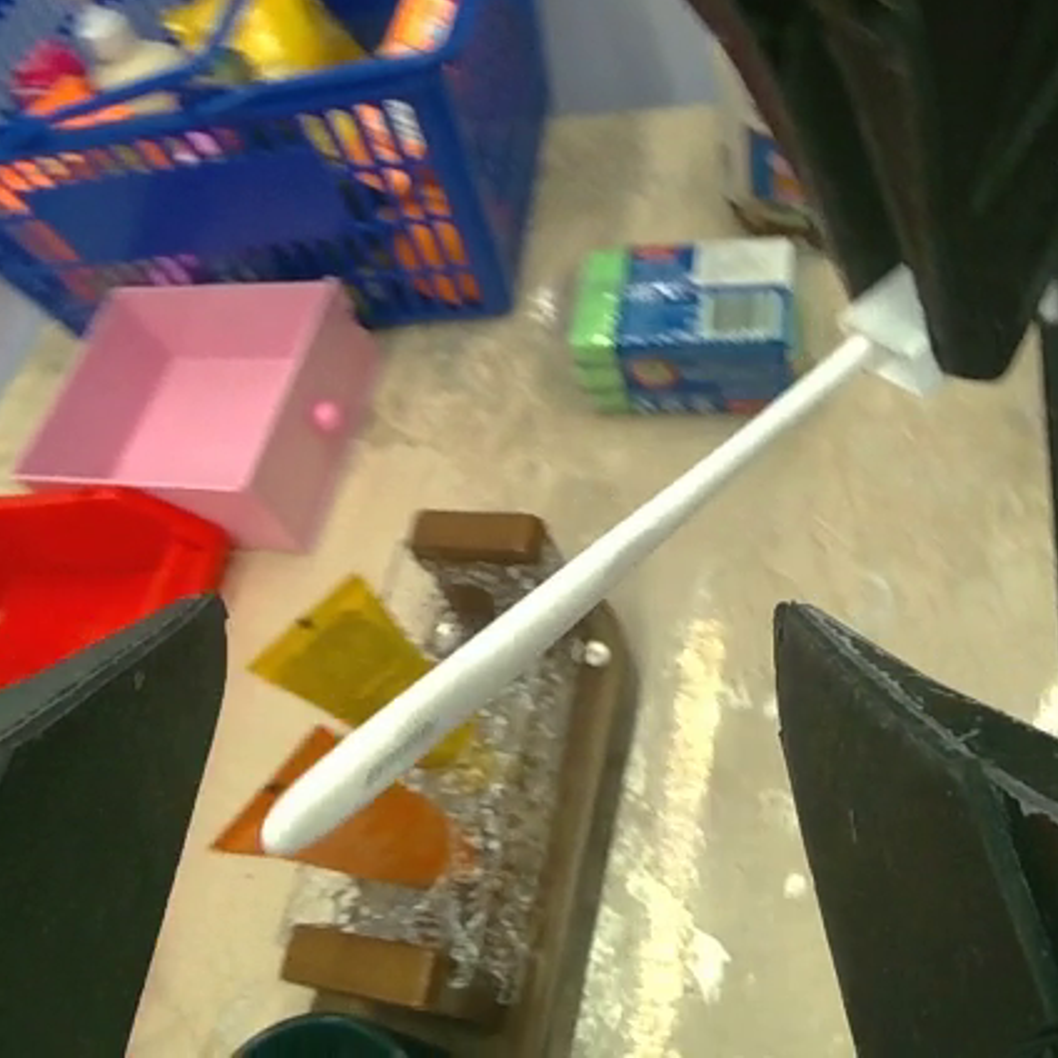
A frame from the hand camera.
viewer distance to the crinkly shiny sheet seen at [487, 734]	378 millimeters.
the orange tube or the tray in front	The orange tube.
the green-and-blue pack width across	119 millimeters.
closest to lens, the pink square box or the green-and-blue pack	The green-and-blue pack.
the table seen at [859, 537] depth from viewpoint	485 millimeters.
